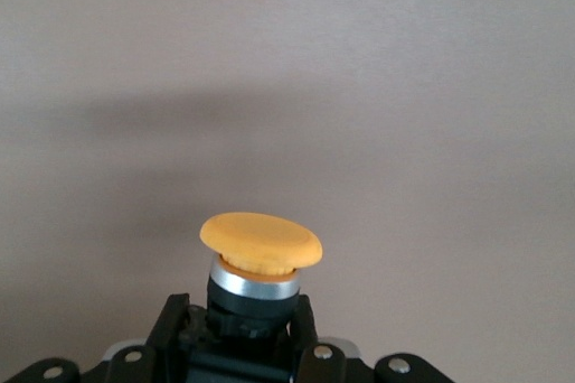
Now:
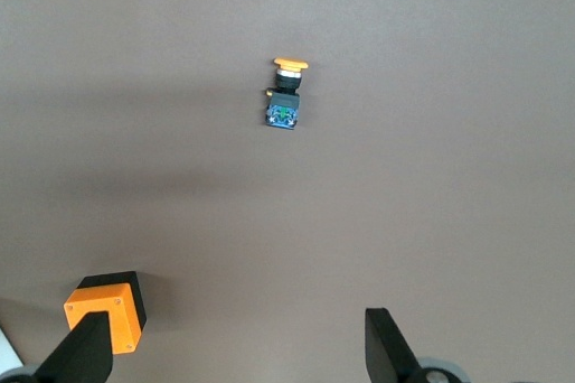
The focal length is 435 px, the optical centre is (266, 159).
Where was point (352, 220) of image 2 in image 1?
[424, 327]
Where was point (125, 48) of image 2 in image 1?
[61, 90]
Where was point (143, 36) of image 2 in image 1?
[86, 69]
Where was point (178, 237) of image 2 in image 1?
hidden
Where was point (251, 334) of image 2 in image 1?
out of view
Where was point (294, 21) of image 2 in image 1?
[318, 30]
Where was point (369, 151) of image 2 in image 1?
[447, 224]
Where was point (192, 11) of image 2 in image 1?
[157, 26]
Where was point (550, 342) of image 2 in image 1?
out of view
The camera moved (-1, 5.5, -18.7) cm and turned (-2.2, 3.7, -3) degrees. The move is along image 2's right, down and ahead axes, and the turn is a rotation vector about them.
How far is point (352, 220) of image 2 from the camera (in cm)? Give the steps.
Same point in image 1: (424, 327)
Lens distortion: small
Without the rotation = (424, 327) rotated by (2.2, -3.7, 3) degrees = (383, 312)
Parallax in y = 312 − 220 = 92 px
Pixels from centre = 312 − 159 = 153 px
Depth = (focal length × move down − pixels from centre × move ahead) / parallax = (435 × 5.5 − 153 × (-18.7)) / 92 = (2392.5 − (-2861.1)) / 92 = 5253.6 / 92 = 57.1 cm
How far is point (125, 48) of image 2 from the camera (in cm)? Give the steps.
Same point in image 1: (61, 90)
Lens distortion: small
Without the rotation = (61, 90) rotated by (2.2, -3.7, 3) degrees = (28, 58)
Parallax in x = 28 − 125 = -97 px
Pixels from centre = 28 − 266 = -238 px
Depth = (focal length × move right − pixels from centre × move ahead) / parallax = (435 × (-1) − (-238) × (-18.7)) / (-97) = (-435 − 4450.6) / (-97) = -4885.6 / (-97) = 50.4 cm
